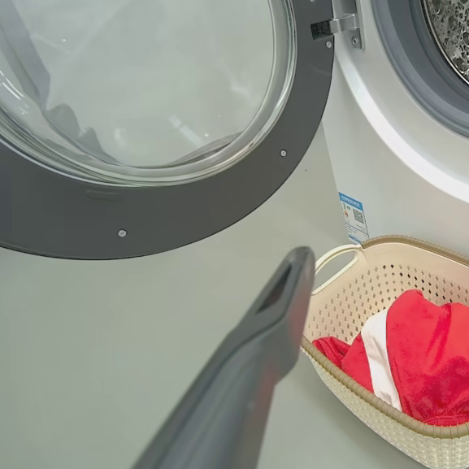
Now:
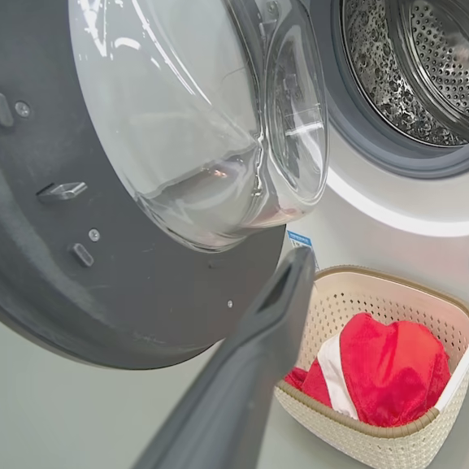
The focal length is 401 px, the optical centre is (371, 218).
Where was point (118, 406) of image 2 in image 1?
[159, 354]
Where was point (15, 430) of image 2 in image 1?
[62, 366]
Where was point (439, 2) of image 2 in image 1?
out of view
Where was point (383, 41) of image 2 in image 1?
out of view
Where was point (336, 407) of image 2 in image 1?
[377, 390]
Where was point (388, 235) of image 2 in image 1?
[450, 207]
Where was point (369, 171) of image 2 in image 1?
[434, 133]
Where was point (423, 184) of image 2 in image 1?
out of view
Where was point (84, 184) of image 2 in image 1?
moved
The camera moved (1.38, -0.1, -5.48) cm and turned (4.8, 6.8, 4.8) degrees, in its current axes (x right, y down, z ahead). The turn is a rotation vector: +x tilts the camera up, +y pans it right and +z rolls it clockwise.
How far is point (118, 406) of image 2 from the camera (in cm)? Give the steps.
In image 1: (159, 354)
Lens distortion: too large to triangulate
Estimated depth ≈ 60.5 cm
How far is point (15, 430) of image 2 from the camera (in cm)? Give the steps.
In image 1: (62, 366)
Lens distortion: too large to triangulate
Estimated depth ≈ 58.2 cm
